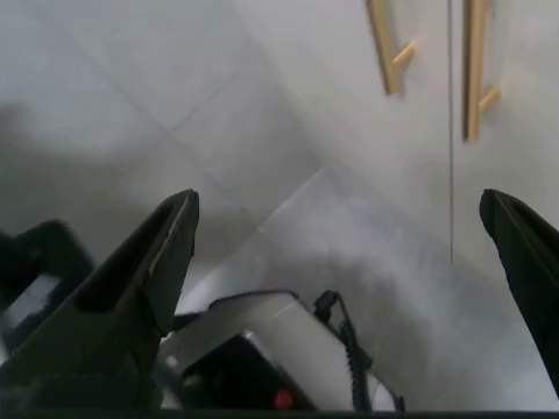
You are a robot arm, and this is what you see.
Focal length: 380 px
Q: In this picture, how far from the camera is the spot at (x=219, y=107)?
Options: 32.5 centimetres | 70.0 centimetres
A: 70.0 centimetres
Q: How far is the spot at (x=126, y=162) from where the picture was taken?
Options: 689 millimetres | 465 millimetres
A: 689 millimetres
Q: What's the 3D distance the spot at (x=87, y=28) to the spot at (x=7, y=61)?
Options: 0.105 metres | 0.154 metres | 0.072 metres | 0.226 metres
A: 0.105 metres
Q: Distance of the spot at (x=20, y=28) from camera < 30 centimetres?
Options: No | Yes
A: No
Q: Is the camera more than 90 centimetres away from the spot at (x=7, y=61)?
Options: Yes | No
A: No
